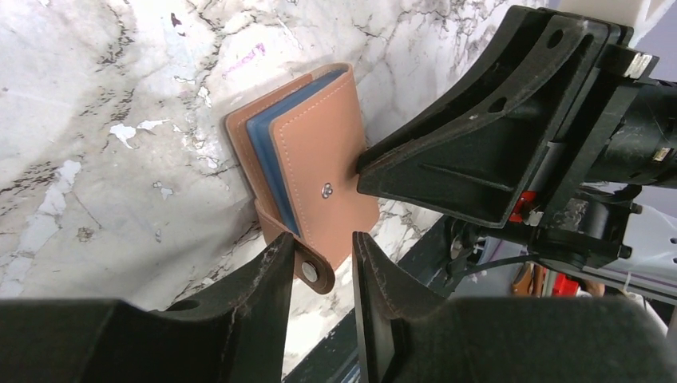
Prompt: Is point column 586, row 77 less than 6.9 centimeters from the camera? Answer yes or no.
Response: no

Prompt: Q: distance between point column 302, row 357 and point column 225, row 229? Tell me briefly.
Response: About 11.9 centimeters apart.

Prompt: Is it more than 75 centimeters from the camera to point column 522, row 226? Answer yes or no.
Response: no

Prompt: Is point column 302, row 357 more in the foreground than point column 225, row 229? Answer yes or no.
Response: no

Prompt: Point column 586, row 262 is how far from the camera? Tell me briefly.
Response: It's roughly 34.8 centimeters from the lens.

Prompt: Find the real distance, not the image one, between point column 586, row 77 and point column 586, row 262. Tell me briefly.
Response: Looks like 28.1 centimeters.

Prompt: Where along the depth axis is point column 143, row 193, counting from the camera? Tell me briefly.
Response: Close to 13.3 centimeters.

